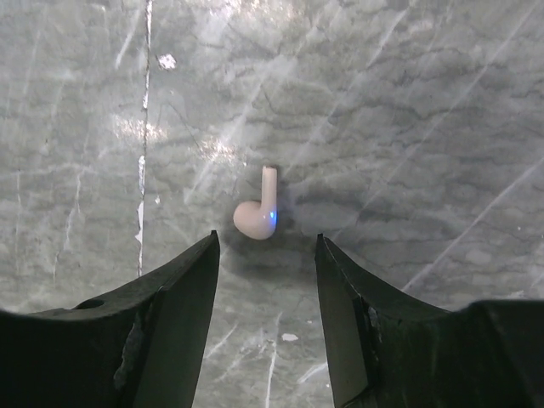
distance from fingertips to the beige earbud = 0.015 m
